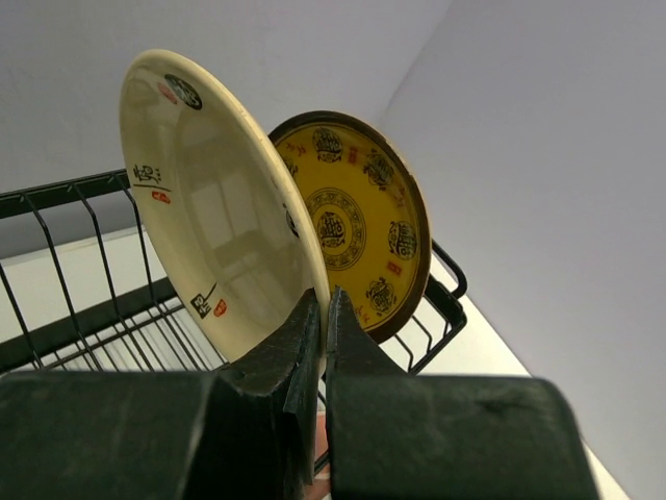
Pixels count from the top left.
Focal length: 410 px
What depth would a depth sensor at the camera report for point 45,352 (centimeters)? A rough figure will do. Write numbers in words. thirty-six centimetres
Depth to point 90,61, please. Use centimeters. A rough figure will do. Write numbers in words. thirty-five centimetres
Depth to point 344,467, please. Use centimeters. A rough figure will do. Write numbers in words. three centimetres
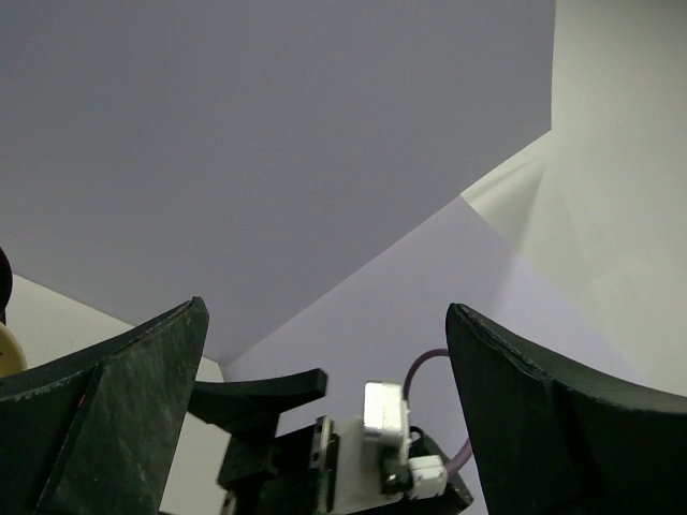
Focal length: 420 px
What depth would a depth sensor at the camera report for point 549,303 (centimeters)? A rough figure will do. Write numbers in words. one hundred two centimetres
Depth to point 332,208, please. Use centimeters. A rough figure will do. Write numbers in words. one hundred four centimetres
Depth to point 58,352, please. Use centimeters. A rough figure will do. Write numbers in words. seventy-four centimetres
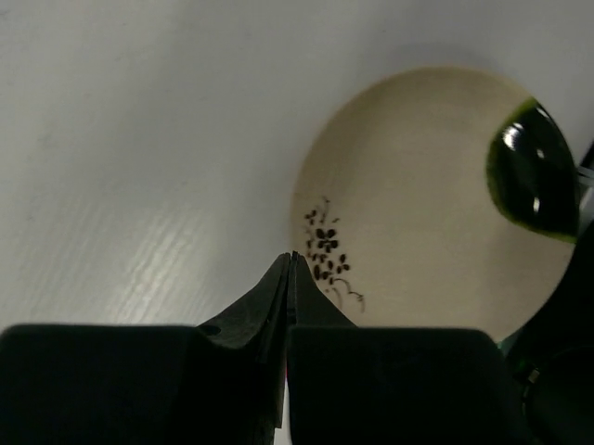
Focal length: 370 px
What depth would a depth sensor at the camera report for point 174,273 (centimeters)? A rough figure will do. Write numbers in words. nineteen centimetres
Depth to point 424,273, please. Use centimeters. A rough figure will do. Write numbers in words. twenty centimetres
Depth to point 180,59, please. Use centimeters. A rough figure will do. Write numbers in words. eighteen centimetres
